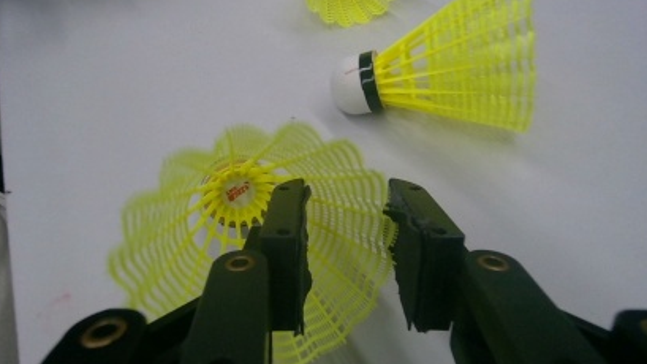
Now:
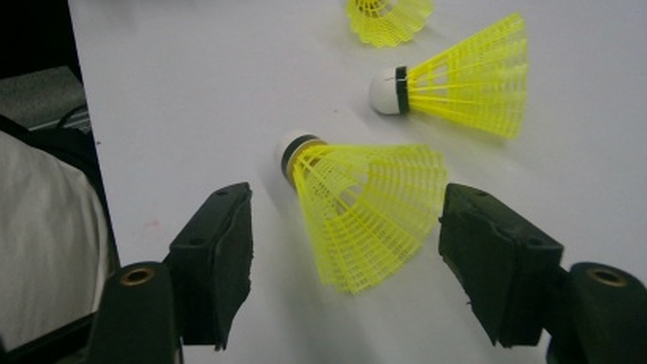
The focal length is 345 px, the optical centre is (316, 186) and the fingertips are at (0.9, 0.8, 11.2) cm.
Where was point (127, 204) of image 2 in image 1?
[35, 273]
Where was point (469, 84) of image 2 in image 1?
[455, 68]
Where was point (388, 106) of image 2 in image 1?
[355, 106]
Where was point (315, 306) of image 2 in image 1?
out of view
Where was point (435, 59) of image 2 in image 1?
[409, 37]
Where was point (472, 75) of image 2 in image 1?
[457, 55]
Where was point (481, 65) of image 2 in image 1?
[469, 40]
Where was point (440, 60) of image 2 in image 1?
[415, 39]
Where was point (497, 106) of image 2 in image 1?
[497, 95]
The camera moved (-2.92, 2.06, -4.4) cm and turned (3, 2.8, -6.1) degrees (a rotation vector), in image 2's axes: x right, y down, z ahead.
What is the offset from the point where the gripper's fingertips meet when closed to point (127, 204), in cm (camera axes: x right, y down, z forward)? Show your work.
Match in image 1: (35, 273)
Lens distortion: small
Corrected for the turn = (35, 273) rotated by (-3, -2.8, 6.1) degrees = (-7, 263)
Parallax in x = -7 - 127 = -134 px
Pixels from centre = -7 - 316 = -323 px
Depth = (focal length * move right - pixels from centre * move ahead) / parallax = (345 * (-2.92) - (-323) * (-4.4)) / (-134) = (-1007.4 - 1421.2) / (-134) = -2428.6 / (-134) = 18.1 cm
Right of the camera = (x - centre x) * depth / focal length = (127 - 316) * 18.1 / 345 = -9.9 cm
Down from the camera = (y - centre y) * depth / focal length = (204 - 186) * 18.1 / 345 = 0.9 cm
Offset = (right, down, depth) - fingertips = (-9.9, 0.9, 18.1) - (0.9, 0.8, 11.2) = (-10.8, 0.1, 6.9) cm
If I closed now, would that point be between the fingertips? no
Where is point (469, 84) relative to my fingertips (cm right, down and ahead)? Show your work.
Match in image 1: (455, 68)
Lens distortion: small
Corrected for the turn = (455, 68) rotated by (-3, -2.8, 6.1) degrees = (444, 104)
Parallax in x = 444 - 469 = -25 px
Pixels from centre = 444 - 316 = 128 px
Depth = (focal length * move right - pixels from centre * move ahead) / parallax = (345 * (-2.92) - 128 * (-4.4)) / (-25) = (-1007.4 - (-563.2)) / (-25) = -444.2 / (-25) = 17.8 cm
Right of the camera = (x - centre x) * depth / focal length = (469 - 316) * 17.8 / 345 = 7.9 cm
Down from the camera = (y - centre y) * depth / focal length = (84 - 186) * 17.8 / 345 = -5.3 cm
Offset = (right, down, depth) - fingertips = (7.9, -5.3, 17.8) - (0.9, 0.8, 11.2) = (7.0, -6.1, 6.6) cm
If I closed now, would that point be between the fingertips? no
